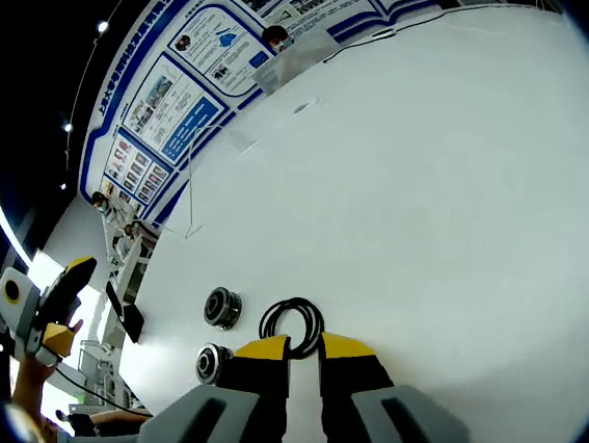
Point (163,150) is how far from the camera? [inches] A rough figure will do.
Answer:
about 93 in
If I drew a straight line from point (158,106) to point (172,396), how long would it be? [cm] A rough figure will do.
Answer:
about 271 cm
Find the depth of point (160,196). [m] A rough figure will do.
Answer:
about 2.92 m
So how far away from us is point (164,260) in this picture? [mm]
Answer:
about 508 mm
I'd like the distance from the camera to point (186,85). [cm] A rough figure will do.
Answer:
about 179 cm
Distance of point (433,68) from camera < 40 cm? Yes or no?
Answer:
yes
